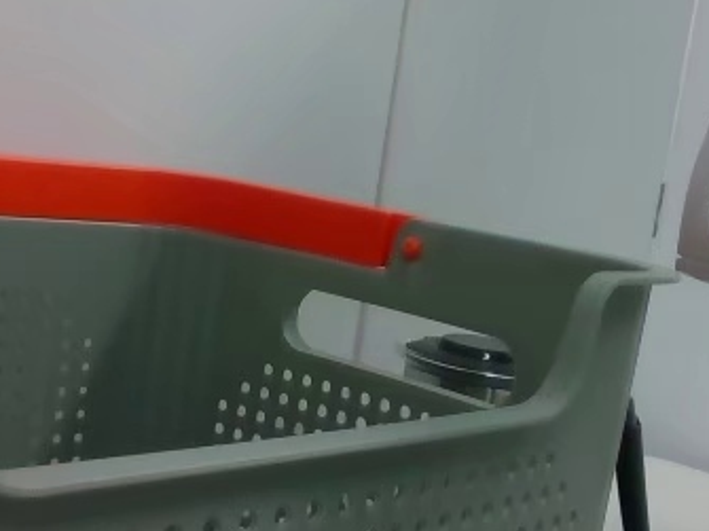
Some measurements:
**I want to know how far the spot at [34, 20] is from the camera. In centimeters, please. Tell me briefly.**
Measured from the camera, the spot at [34, 20] is 51.3 cm away.

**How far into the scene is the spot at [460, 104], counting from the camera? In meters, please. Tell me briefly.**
Seen from the camera, the spot at [460, 104] lies at a depth of 0.744 m.

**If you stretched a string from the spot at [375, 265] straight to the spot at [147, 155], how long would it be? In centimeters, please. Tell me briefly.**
Taking depth into account, the spot at [375, 265] and the spot at [147, 155] are 13.1 cm apart.

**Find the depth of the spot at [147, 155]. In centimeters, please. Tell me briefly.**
The depth of the spot at [147, 155] is 57.2 cm.

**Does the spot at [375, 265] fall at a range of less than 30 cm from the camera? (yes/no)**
No.

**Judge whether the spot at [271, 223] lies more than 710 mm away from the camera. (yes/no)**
No.

